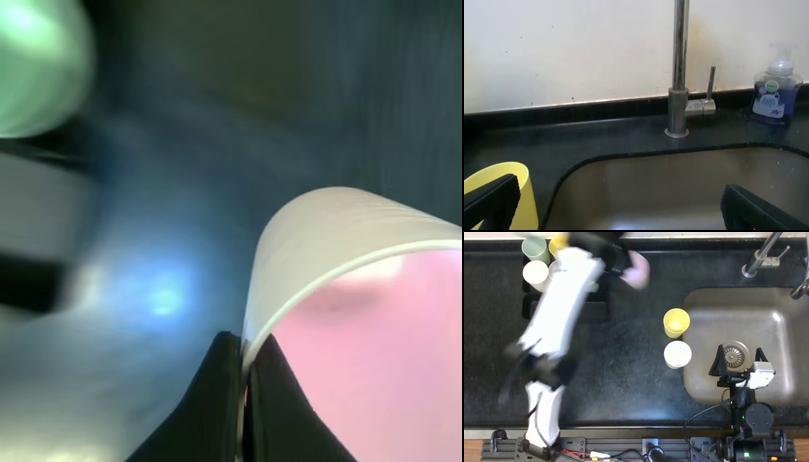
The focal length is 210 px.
* **the soap bottle at (776,89) left or right of hand:** right
* **the soap bottle at (776,89) z distance from camera (centimetres):** 40.8
